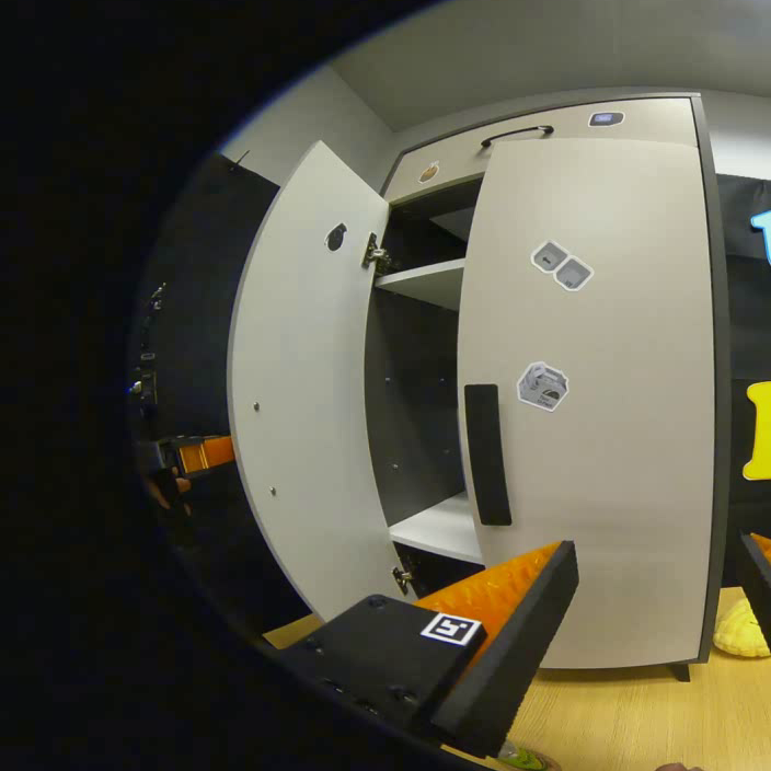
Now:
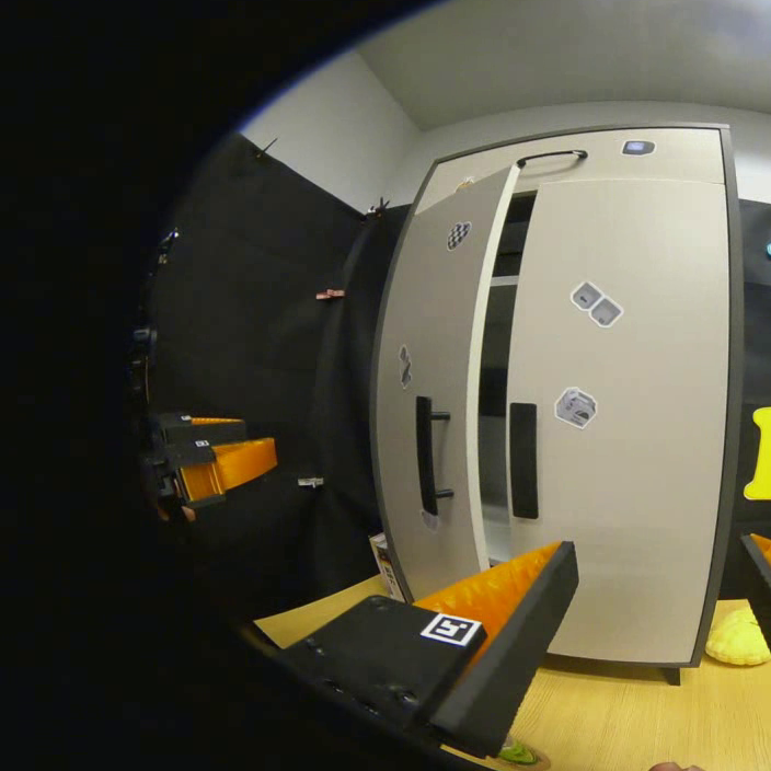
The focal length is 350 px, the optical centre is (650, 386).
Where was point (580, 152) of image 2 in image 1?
[546, 127]
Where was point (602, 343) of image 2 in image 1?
[570, 309]
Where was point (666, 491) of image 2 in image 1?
[654, 472]
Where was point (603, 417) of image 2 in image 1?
[576, 396]
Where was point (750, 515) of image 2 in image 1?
[750, 495]
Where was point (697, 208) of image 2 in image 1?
[669, 170]
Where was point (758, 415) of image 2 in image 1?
[752, 391]
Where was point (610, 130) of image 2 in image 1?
[578, 105]
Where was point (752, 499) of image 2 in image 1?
[752, 480]
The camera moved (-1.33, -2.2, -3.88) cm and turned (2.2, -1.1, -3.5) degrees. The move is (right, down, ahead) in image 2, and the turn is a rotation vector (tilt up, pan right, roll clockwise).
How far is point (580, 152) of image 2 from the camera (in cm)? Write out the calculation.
In image 1: (546, 127)
Lens distortion: too large to triangulate
Depth by eye ≈ 41.1 cm
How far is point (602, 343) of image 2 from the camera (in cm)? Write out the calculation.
In image 1: (570, 309)
Lens distortion: too large to triangulate
Depth by eye ≈ 38.1 cm
